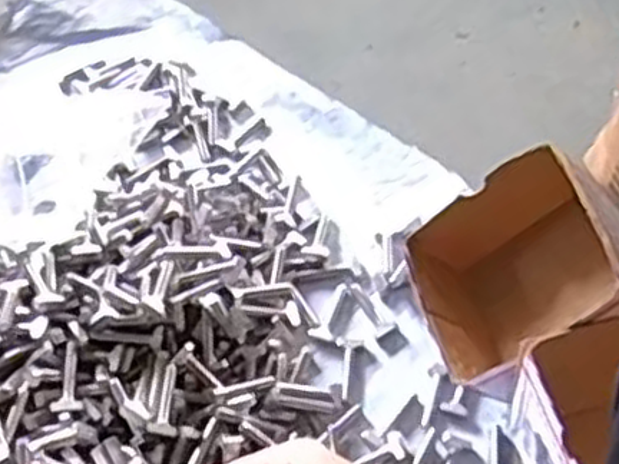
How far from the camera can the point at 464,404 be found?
2.412ft

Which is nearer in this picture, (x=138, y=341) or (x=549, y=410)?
(x=549, y=410)

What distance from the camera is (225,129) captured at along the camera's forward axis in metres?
0.923

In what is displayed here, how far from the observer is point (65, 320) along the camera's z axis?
2.468ft

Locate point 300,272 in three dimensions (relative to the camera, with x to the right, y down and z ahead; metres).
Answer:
(-0.007, 0.034, 0.818)

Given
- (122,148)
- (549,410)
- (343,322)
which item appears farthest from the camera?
(122,148)

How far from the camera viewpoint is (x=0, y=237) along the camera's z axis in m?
0.822

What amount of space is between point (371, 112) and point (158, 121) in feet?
0.661

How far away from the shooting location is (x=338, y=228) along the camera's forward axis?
2.782 feet

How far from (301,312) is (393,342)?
79mm

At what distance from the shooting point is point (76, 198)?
0.840 meters

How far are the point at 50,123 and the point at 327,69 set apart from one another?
273mm

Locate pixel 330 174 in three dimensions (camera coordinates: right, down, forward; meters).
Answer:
(0.019, -0.054, 0.883)

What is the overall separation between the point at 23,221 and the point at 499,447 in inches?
16.98

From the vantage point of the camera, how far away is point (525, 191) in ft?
2.333

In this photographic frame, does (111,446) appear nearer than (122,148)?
Yes

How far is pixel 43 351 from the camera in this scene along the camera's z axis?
0.737m

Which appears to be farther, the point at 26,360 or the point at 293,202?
the point at 293,202

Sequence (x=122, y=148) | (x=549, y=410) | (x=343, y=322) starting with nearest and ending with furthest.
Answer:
(x=549, y=410) → (x=343, y=322) → (x=122, y=148)

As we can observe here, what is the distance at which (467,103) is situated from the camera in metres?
0.954

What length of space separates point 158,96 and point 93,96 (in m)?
0.072

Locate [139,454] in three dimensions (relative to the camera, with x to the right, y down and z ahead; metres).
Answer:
(-0.119, 0.157, 0.702)

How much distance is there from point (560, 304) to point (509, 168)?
0.120m
